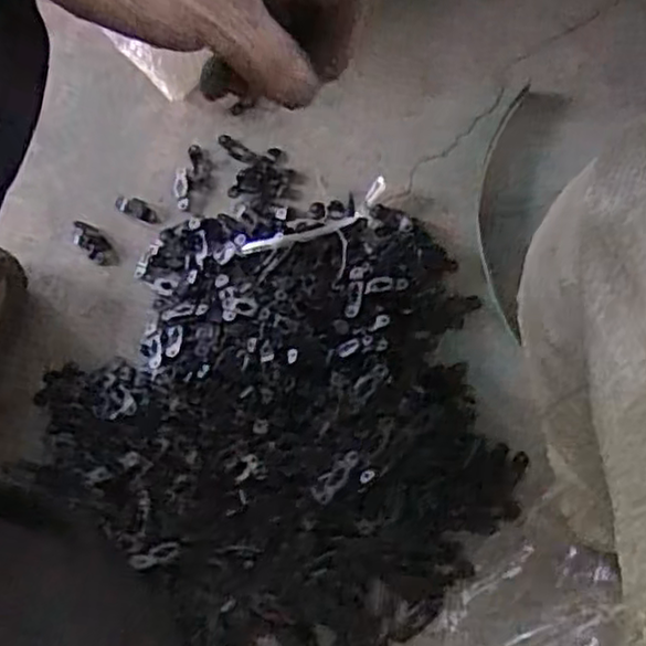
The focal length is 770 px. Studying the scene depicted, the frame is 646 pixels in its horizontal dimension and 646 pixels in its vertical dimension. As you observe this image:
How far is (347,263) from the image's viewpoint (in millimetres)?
658

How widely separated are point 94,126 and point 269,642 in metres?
0.505

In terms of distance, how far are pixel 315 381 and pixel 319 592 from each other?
15.5 cm

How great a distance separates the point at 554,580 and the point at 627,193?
12.91 inches

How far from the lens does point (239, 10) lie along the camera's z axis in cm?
31.8

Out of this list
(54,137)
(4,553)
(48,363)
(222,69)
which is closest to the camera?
(4,553)

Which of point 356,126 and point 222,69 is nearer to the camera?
point 222,69

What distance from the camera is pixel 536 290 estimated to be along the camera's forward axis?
480mm

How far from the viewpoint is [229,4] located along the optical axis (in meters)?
0.314

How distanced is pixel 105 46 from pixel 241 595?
1.690ft

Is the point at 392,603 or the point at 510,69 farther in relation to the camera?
the point at 510,69

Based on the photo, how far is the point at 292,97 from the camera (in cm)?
36.5

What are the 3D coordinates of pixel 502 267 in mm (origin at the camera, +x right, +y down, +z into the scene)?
(160, -49, 670)

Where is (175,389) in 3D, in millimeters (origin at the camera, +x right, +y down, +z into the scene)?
(-119, 52, 646)

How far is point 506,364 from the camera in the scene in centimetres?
64.3

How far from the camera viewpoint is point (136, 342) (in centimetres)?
68.0

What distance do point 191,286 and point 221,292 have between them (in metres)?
0.030

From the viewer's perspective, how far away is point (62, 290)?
0.711m

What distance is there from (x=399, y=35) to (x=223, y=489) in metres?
0.470

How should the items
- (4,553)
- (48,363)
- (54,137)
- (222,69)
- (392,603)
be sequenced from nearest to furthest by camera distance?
(4,553) → (222,69) → (392,603) → (48,363) → (54,137)

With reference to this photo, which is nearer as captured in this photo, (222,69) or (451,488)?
(222,69)

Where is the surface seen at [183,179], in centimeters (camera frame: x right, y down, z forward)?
(-12.9, -13.5, 72.5)

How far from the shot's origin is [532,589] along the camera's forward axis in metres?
0.573
